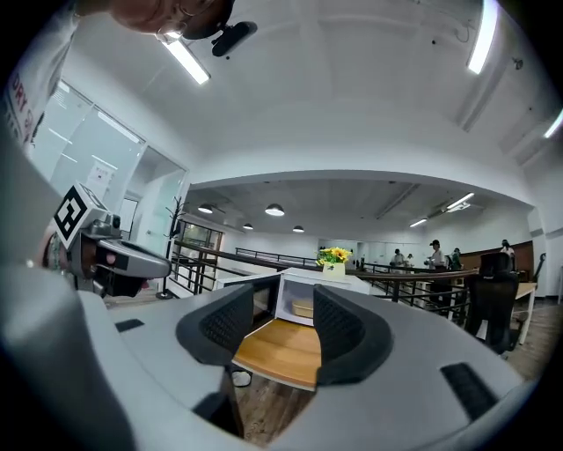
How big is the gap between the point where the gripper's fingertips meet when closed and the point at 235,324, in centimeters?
4.6

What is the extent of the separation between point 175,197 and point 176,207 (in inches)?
8.53

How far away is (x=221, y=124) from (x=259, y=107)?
90.3cm

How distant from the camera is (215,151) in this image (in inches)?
96.82

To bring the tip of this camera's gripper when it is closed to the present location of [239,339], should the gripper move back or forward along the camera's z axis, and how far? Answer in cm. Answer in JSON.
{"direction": "back", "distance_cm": 3.9}

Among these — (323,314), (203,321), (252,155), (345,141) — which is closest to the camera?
(203,321)

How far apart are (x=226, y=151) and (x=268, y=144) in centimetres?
94.6

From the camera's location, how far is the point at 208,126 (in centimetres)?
224.5

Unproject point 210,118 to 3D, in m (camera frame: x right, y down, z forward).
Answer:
(-1.447, -2.088, 2.080)

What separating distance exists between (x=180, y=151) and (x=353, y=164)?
9.840 ft

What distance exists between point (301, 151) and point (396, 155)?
1269mm

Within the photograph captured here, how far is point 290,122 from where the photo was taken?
1945 mm

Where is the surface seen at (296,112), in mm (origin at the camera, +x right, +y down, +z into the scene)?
(249, -1933, 1942)

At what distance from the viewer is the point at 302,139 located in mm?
1785

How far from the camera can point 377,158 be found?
4.407ft

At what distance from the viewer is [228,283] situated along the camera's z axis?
359 millimetres

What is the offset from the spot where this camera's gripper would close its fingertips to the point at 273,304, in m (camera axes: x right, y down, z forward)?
(-0.039, 0.344, 0.478)

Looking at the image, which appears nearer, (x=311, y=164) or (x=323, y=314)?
(x=323, y=314)

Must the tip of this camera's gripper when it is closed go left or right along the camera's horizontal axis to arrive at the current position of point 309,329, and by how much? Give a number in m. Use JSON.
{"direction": "right", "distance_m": 0.134}

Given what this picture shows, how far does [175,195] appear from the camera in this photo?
2.05 meters

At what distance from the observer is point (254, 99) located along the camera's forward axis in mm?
1788

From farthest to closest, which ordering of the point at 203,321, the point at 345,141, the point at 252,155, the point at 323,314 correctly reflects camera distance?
the point at 252,155 > the point at 345,141 > the point at 323,314 > the point at 203,321

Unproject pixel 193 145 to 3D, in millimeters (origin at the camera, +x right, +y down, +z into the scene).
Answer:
(-1897, -1638, 2306)

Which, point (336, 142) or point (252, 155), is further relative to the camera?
point (252, 155)

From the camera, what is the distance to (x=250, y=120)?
219.3 cm

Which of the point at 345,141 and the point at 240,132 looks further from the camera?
the point at 240,132
